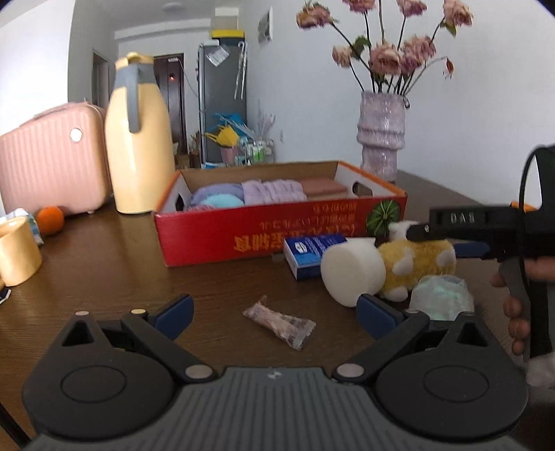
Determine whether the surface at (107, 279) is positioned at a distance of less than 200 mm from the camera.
no
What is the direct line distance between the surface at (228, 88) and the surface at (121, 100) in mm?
roughly 2759 mm
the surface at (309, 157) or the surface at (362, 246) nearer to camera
the surface at (362, 246)
